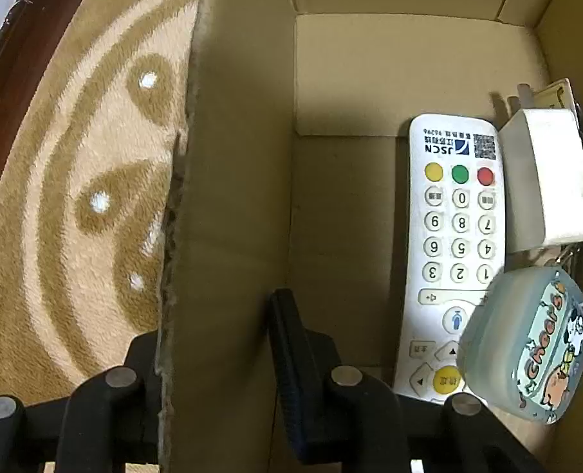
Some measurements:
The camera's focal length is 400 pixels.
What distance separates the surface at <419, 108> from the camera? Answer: 16.5 cm
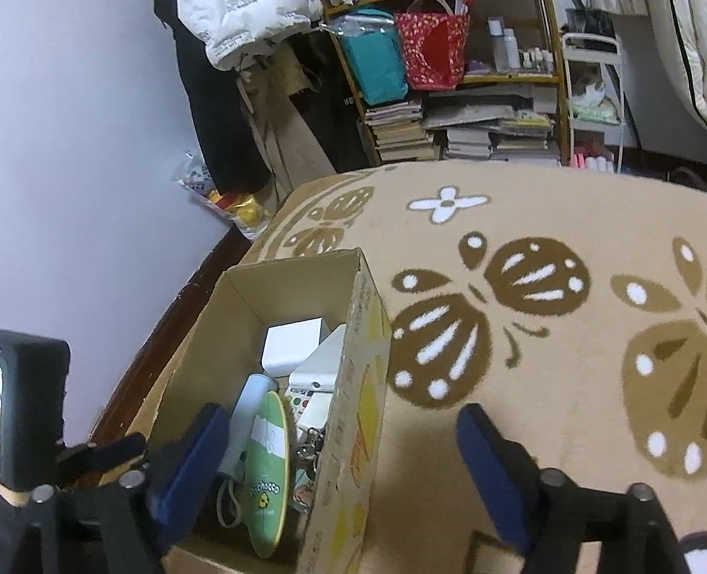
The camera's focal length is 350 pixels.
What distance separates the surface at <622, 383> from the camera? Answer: 22.4 cm
